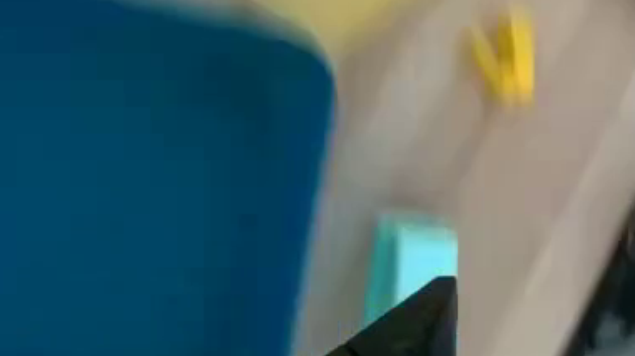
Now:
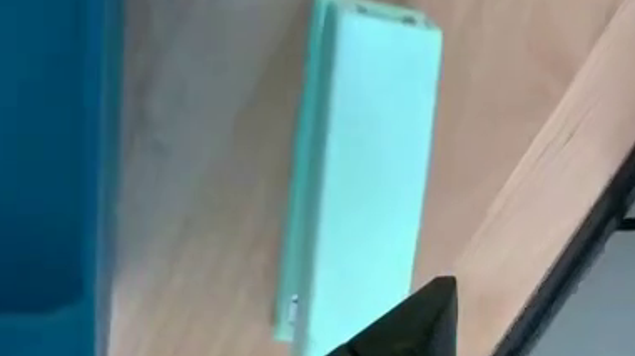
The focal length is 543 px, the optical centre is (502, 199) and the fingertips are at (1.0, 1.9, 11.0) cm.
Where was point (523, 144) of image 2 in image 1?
[517, 293]
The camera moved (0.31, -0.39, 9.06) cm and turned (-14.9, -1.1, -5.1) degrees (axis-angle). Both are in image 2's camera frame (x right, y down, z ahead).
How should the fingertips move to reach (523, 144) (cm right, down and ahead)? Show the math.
Same point in image 1: (517, 293)
Lens distortion: small
Without the rotation = (517, 293) rotated by (14.9, 1.1, 5.1) degrees = (525, 152)
Disparity in y = 152 - 144 = 8 px, too small to triangulate
Depth by eye: about 20.6 cm
Right of the camera = (x - centre x) * depth / focal length = (523 - 502) * 20.6 / 543 = 0.8 cm
Down from the camera = (y - centre y) * depth / focal length = (144 - 199) * 20.6 / 543 = -2.1 cm
From the fingertips = (right, down, depth) - fingertips = (0.8, -2.1, 20.6) - (1.0, 1.9, 11.0) = (-0.2, -4.0, 9.6) cm
If I closed now, would that point be between the fingertips? no
